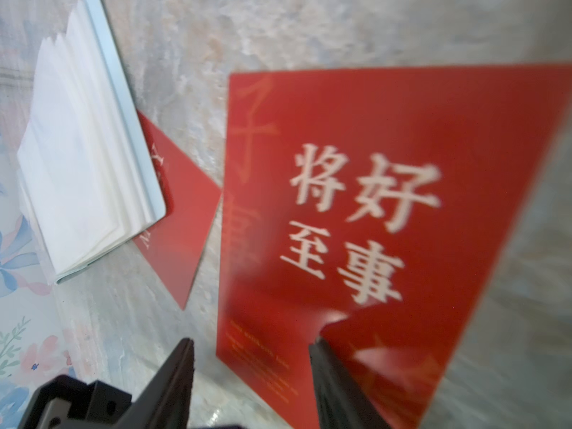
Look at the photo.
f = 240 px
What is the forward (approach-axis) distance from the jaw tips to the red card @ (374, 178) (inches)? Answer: 0.3 inches
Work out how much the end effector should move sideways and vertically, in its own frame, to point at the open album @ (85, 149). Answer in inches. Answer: 5.5 inches left and 1.8 inches up
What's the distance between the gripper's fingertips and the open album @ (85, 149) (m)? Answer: 0.196 meters
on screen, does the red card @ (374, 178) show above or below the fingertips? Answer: above
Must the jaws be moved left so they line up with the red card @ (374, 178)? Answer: no
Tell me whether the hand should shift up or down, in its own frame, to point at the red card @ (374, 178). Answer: up
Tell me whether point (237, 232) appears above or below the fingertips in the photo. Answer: above
